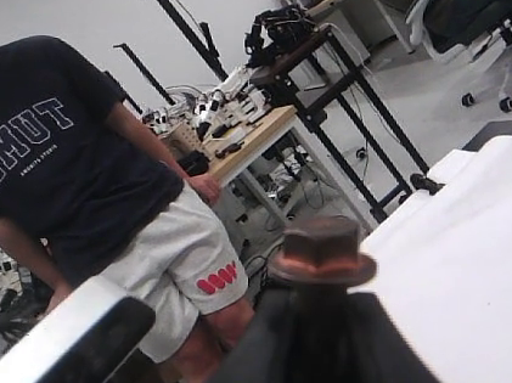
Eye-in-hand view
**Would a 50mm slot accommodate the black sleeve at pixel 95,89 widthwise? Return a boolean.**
false

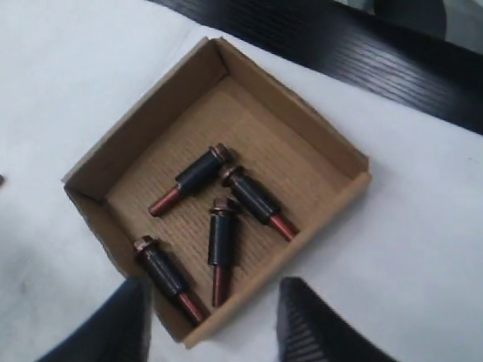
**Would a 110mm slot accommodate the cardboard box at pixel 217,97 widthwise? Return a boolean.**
false

